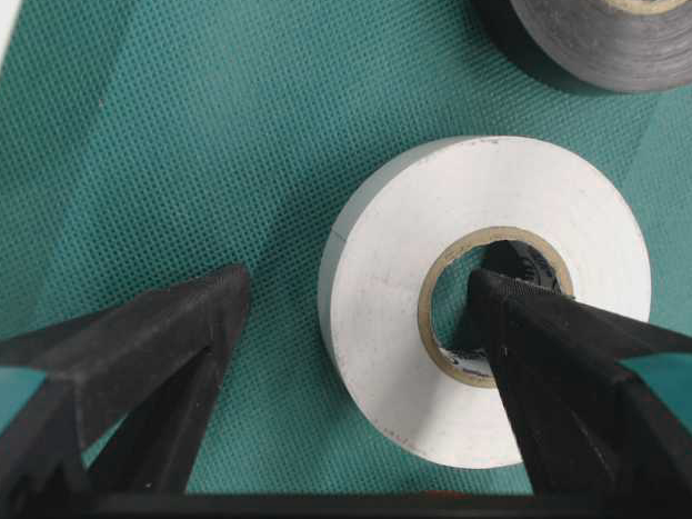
Query: What depth would a depth sensor at the camera report for the black tape located at x=614, y=30?
Result: 153mm
Query: Less than 120mm between the lens and the white tape located at x=375, y=287? Reply YES or NO.
Result: NO
Query: Tell me the distance from the viewpoint to the surface at x=316, y=428.
Result: 173mm
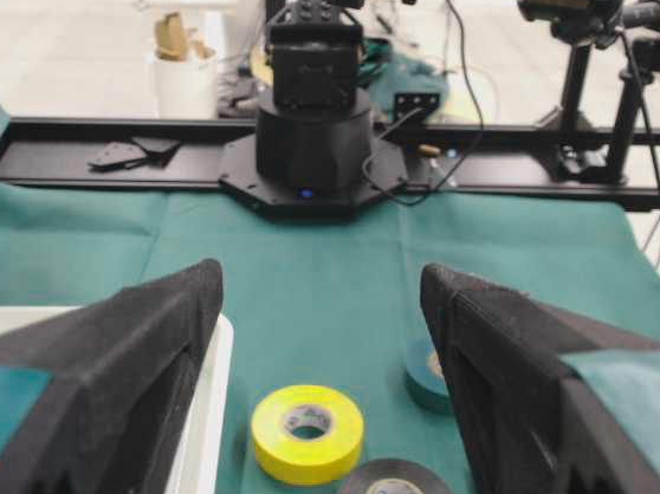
Query: What depth would a depth sensor at the camera report for the teal roll located at x=421, y=375?
Result: 556mm
Query: Less than 240mm between the lens and the yellow roll located at x=309, y=431? Reply YES or NO.
Result: NO
Query: Tell me the distance from the viewpoint to the black roll located at x=394, y=483.
Result: 469mm
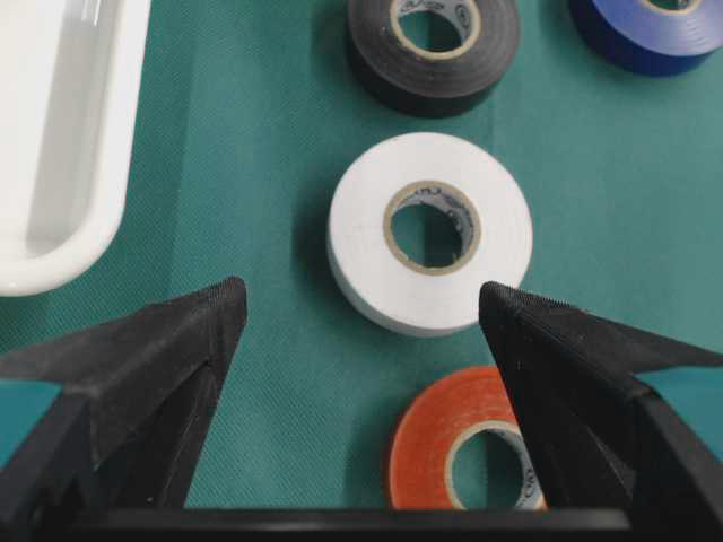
Query: What depth would a depth sensor at the camera report for the white tape located at x=362, y=242?
Result: 261mm
Query: Less than 130mm between the lens and the red-orange tape located at x=455, y=443? Reply YES or NO.
Result: NO
Query: Tell me the distance from the viewpoint to the surface at x=616, y=78.
Result: 314mm
